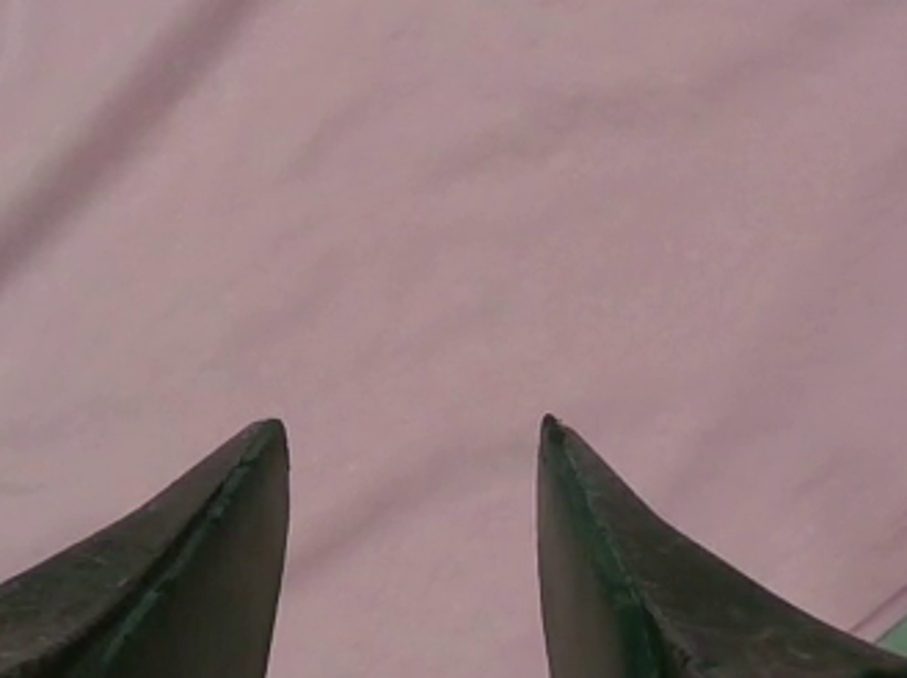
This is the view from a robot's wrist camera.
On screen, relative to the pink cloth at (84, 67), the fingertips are lower.
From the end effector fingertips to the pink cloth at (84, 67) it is 252 millimetres.
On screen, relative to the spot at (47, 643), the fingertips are higher.
